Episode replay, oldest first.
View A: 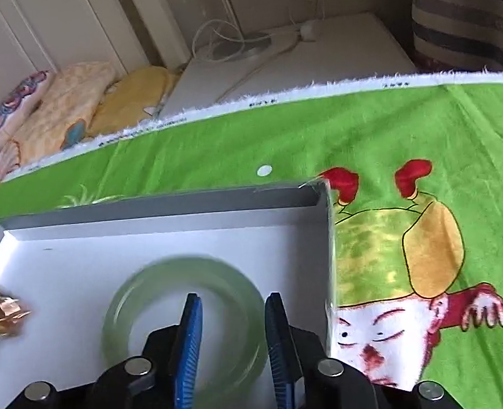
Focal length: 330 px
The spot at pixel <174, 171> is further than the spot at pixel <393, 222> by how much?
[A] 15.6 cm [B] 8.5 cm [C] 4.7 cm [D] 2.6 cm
[B]
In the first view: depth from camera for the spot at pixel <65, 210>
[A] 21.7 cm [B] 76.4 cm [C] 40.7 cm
[A]
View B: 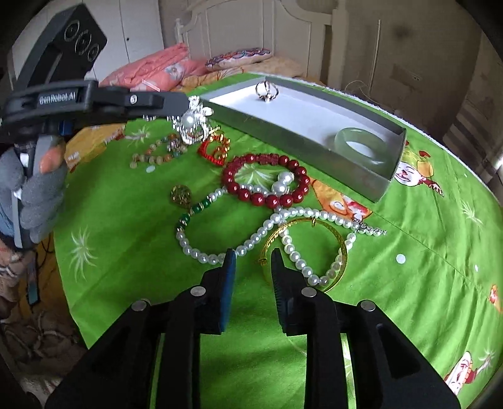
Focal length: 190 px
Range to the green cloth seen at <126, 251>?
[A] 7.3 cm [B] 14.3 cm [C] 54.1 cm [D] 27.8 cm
[B]
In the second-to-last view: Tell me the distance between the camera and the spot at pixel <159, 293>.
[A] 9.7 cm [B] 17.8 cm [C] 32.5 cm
[B]
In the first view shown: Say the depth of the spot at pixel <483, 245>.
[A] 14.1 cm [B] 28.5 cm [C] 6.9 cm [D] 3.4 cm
[A]
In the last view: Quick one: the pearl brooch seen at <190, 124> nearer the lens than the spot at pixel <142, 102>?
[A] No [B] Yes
[A]
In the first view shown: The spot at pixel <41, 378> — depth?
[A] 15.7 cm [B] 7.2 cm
[A]
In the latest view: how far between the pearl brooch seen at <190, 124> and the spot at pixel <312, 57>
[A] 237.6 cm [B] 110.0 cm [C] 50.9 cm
[B]
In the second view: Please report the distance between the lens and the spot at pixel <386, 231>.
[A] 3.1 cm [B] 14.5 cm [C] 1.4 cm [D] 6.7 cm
[B]
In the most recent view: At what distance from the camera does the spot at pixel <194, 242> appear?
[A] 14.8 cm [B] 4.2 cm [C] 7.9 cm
[A]
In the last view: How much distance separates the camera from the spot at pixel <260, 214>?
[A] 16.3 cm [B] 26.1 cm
[A]
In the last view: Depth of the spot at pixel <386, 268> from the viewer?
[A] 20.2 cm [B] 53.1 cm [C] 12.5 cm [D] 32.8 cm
[C]
